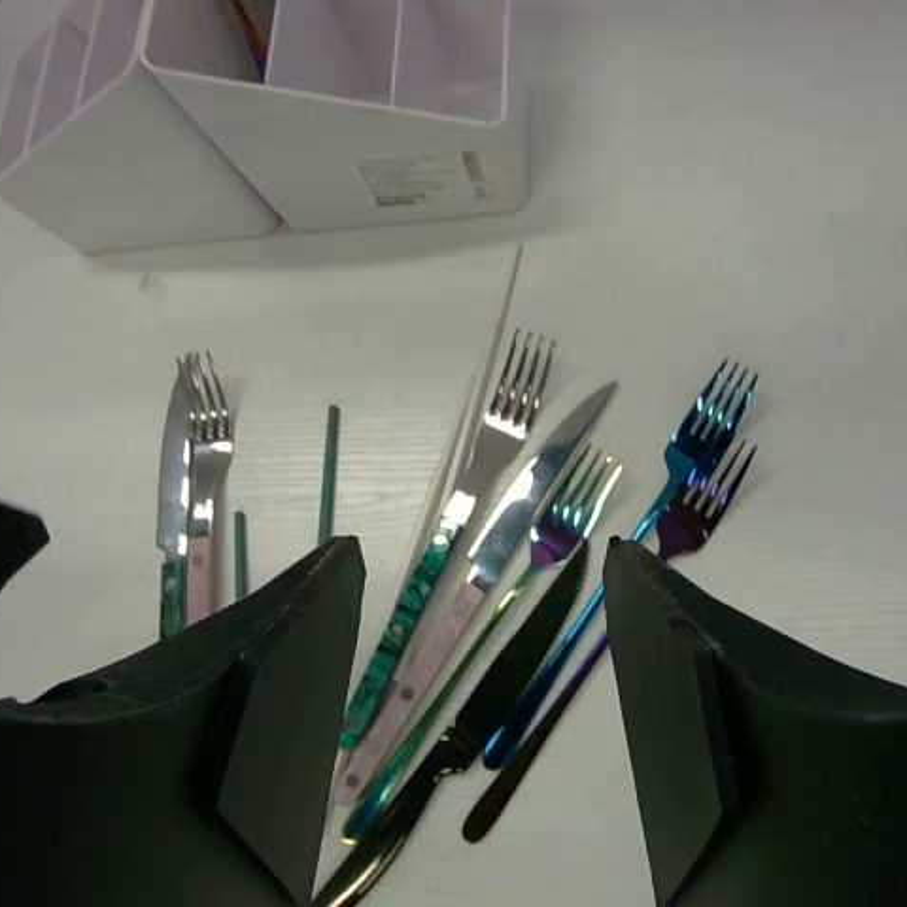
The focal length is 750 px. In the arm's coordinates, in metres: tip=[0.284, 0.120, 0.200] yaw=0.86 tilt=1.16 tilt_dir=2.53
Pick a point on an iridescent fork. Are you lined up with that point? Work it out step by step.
Iridescent fork: pixel (579, 496)
Going straight down, the gripper lands at: (581, 621)
Gap right in the picture: about 0.002 m
Gap up in the picture: about 0.058 m
Picture right, in the arm's axes = (cos(yaw), sin(yaw)) = (cos(0.86), sin(0.86)) = (0.652, 0.758)
Picture up, in the arm's axes = (-sin(yaw), cos(yaw)) = (-0.758, 0.652)
Move = gap right * picture right + gap up * picture up = 0.002 * (0.652, 0.758) + 0.058 * (-0.758, 0.652) = (-0.043, 0.039) m
New position = tip + move = (0.284, 0.120) + (-0.043, 0.039) = (0.241, 0.159) m
Distance to move = sqrt((-0.043)^2 + 0.039^2) = 0.058 m
Lined up (within 0.02 m)? 0.058 >= 0.02, so no
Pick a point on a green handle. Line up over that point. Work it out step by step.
Green handle: pixel (514, 388)
Going straight down, the gripper lands at: (581, 621)
Gap right in the picture: about -0.029 m
Gap up in the picture: about 0.115 m
Picture right, in the arm's axes = (cos(yaw), sin(yaw)) = (cos(0.86), sin(0.86)) = (0.652, 0.758)
Picture up, in the arm's axes = (-sin(yaw), cos(yaw)) = (-0.758, 0.652)
Move = gap right * picture right + gap up * picture up = -0.029 * (0.652, 0.758) + 0.115 * (-0.758, 0.652) = (-0.106, 0.053) m
New position = tip + move = (0.284, 0.120) + (-0.106, 0.053) = (0.178, 0.173) m
Distance to move = sqrt((-0.106)^2 + 0.053^2) = 0.119 m
Lined up before the move (within 0.02 m)? 0.119 >= 0.02, so no
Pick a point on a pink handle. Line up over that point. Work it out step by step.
Pink handle: pixel (533, 482)
Going straight down, the gripper lands at: (581, 621)
Gap right in the picture: about -0.020 m
Gap up in the picture: about 0.066 m
Picture right, in the arm's axes = (cos(yaw), sin(yaw)) = (cos(0.86), sin(0.86)) = (0.652, 0.758)
Picture up, in the arm's axes = (-sin(yaw), cos(yaw)) = (-0.758, 0.652)
Move = gap right * picture right + gap up * picture up = -0.020 * (0.652, 0.758) + 0.066 * (-0.758, 0.652) = (-0.063, 0.028) m
New position = tip + move = (0.284, 0.120) + (-0.063, 0.028) = (0.221, 0.148) m
Distance to move = sqrt((-0.063)^2 + 0.028^2) = 0.069 m
Lined up before the move (within 0.02 m)? 0.069 >= 0.02, so no
